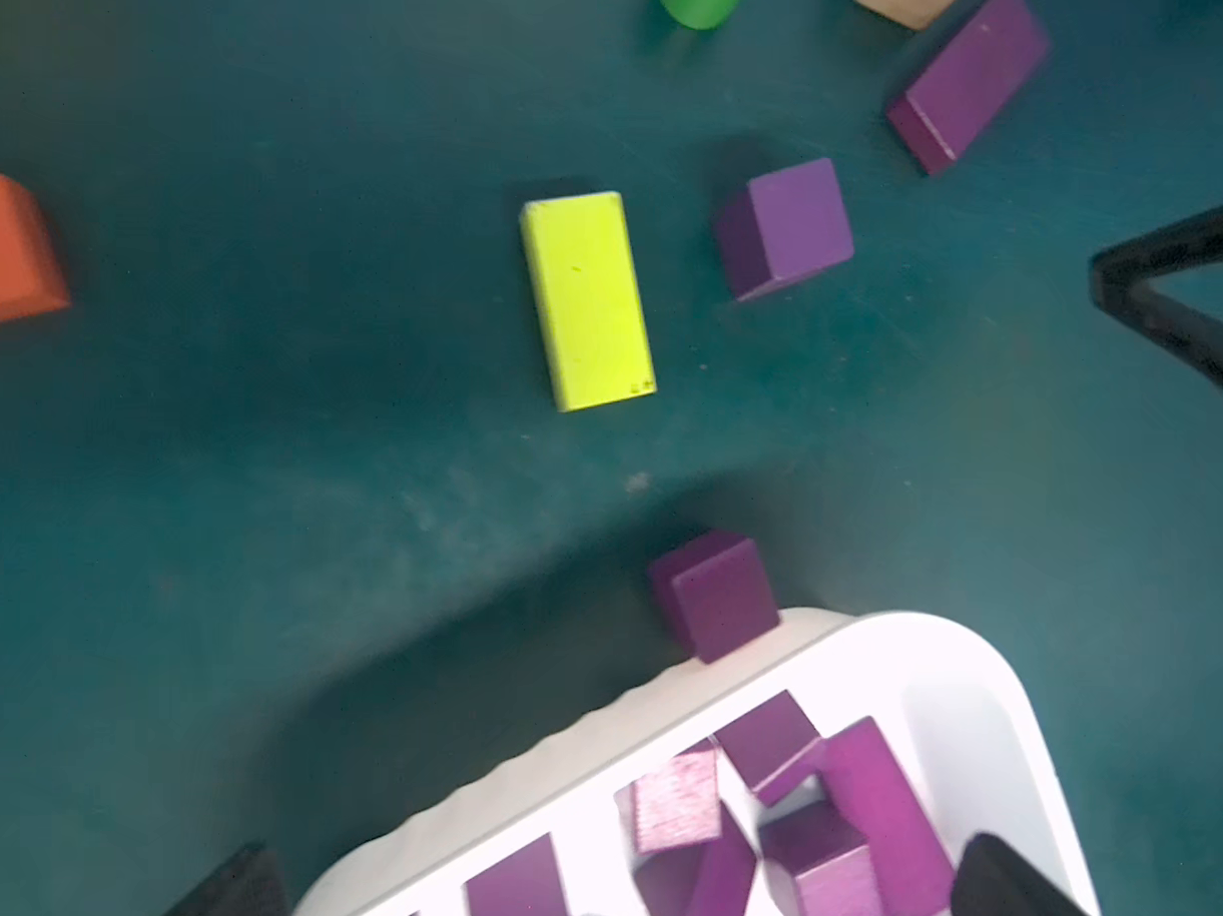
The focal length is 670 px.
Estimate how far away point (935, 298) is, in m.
0.255
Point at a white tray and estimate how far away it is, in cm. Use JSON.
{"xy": [940, 712], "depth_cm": 22.7}
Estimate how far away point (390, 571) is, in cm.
21.2
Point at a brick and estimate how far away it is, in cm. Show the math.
Pixel: (993, 53)
Endpoints: (910, 149), (1032, 14)
Apparent span = √((1032 - 910)² + (149 - 14)²) = 182 px
Actual span ≈ 6.2 cm
Depth = focal length × actual span / apparent span = 670 × 6.2 / 182 = 22.8 cm
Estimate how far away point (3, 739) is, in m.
0.189
